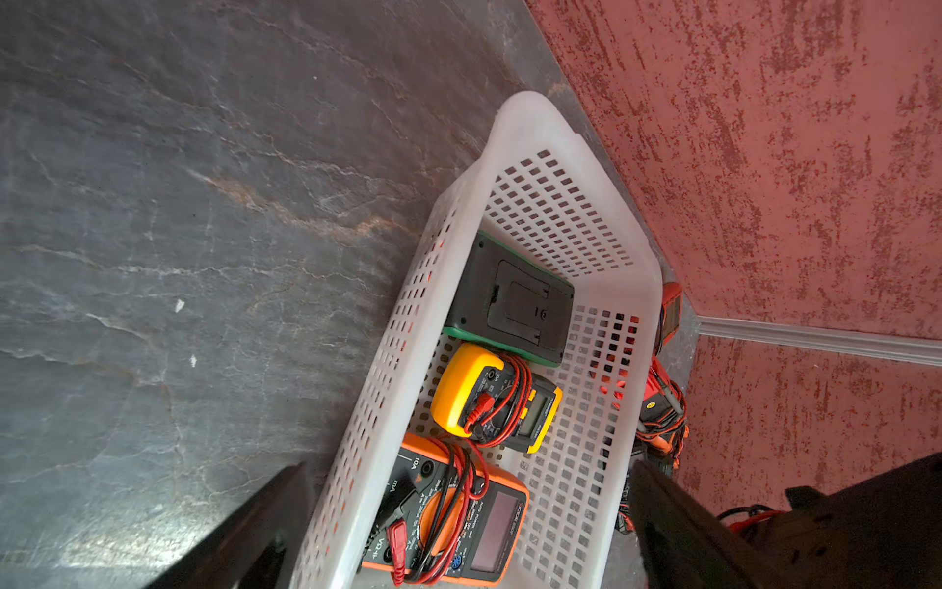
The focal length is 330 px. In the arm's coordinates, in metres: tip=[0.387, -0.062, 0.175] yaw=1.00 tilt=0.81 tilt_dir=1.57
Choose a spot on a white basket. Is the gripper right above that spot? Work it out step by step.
White basket: pixel (537, 193)
Where the gripper would land: (303, 363)
Gap right in the image ≈ 0.148 m
Gap up in the image ≈ 0.110 m
Image right, in the arm's axes = (cos(yaw), sin(yaw)) = (cos(1.00), sin(1.00)) = (0.540, 0.841)
Image up, in the arm's axes = (-sin(yaw), cos(yaw)) = (-0.841, 0.540)
Move = gap right · image right + gap up · image up = 0.148 · (0.540, 0.841) + 0.110 · (-0.841, 0.540) = (-0.013, 0.184) m
New position = tip + move = (0.387, -0.062) + (-0.013, 0.184) = (0.374, 0.122) m
Length of the move = √((-0.013)² + 0.184²) = 0.184 m
Lined up (within 0.02 m)? 0.184 ≥ 0.02, so no
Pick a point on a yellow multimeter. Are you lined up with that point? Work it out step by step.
Yellow multimeter: pixel (479, 373)
Where the gripper would land: (303, 363)
Gap right in the image ≈ 0.107 m
Gap up in the image ≈ -0.016 m
Image right, in the arm's axes = (cos(yaw), sin(yaw)) = (cos(1.00), sin(1.00)) = (0.540, 0.841)
Image up, in the arm's axes = (-sin(yaw), cos(yaw)) = (-0.841, 0.540)
Move = gap right · image right + gap up · image up = 0.107 · (0.540, 0.841) + (-0.016) · (-0.841, 0.540) = (0.071, 0.081) m
New position = tip + move = (0.387, -0.062) + (0.071, 0.081) = (0.458, 0.019) m
Length of the move = √(0.071² + 0.081²) = 0.108 m
Lined up (within 0.02 m)? 0.108 ≥ 0.02, so no
